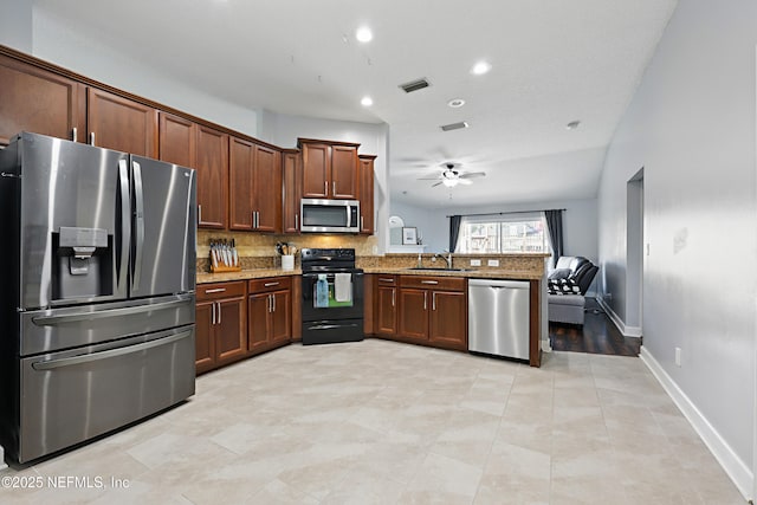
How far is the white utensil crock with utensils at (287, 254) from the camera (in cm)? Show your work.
Opposite edges: (283, 241), (290, 270)
Physical span ≈ 37.5 cm
Span in pixels = √((290 - 283)² + (270 - 241)²) = 30 px
Focal length ≈ 350 px
Distance = focal length · physical span / span in pixels = 350 · 37.5 / 30 = 437.5 cm
